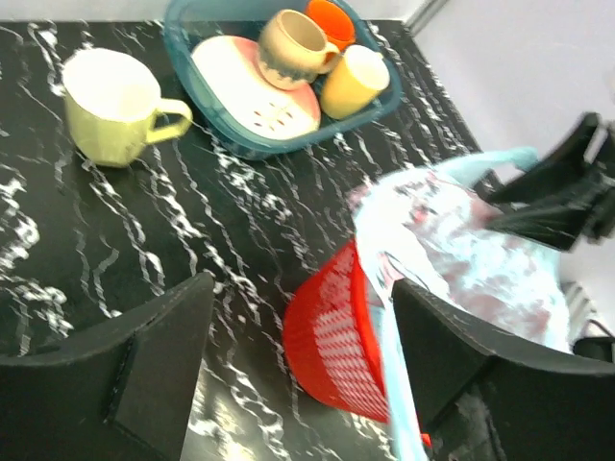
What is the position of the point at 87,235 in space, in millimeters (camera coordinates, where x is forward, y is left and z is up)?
(405, 241, -2)

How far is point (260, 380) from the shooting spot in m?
0.440

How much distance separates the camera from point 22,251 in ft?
1.218

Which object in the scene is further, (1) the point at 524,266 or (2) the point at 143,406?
(1) the point at 524,266

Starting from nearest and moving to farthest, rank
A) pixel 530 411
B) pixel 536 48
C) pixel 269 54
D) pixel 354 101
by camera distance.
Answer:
pixel 530 411
pixel 269 54
pixel 354 101
pixel 536 48

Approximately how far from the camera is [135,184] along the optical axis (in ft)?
1.474

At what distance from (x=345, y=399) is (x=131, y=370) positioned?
32.0cm

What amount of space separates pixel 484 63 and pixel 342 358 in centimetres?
81.1

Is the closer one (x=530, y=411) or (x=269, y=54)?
(x=530, y=411)

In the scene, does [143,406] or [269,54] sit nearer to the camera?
[143,406]

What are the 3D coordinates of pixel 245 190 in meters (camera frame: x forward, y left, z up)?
(0.521, 0.088, 0.060)

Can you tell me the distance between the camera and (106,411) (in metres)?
0.076

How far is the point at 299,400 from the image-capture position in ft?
1.490

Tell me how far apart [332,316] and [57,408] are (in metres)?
0.283

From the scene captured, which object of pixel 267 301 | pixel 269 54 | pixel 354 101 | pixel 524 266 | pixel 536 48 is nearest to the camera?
pixel 524 266

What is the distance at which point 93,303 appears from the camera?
1.265 ft

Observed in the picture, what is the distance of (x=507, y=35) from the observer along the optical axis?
2.607 feet

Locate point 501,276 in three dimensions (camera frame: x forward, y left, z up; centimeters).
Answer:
(37.4, -19.3, -4.2)

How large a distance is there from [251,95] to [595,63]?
66.0 cm

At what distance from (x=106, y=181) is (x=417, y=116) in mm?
610

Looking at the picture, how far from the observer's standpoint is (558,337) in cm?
36.6

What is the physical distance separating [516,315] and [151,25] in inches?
23.92

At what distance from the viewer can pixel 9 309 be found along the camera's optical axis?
35.0cm
